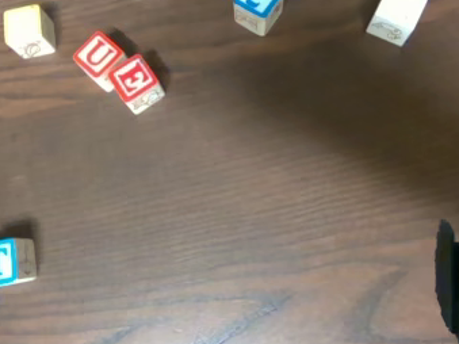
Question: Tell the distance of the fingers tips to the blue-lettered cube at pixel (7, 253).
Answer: Around 258 mm

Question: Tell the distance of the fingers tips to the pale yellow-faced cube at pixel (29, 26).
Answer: Around 318 mm

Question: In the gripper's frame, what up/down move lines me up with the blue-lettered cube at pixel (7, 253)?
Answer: Down by 131 mm

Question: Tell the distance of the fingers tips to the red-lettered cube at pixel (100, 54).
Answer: Around 275 mm

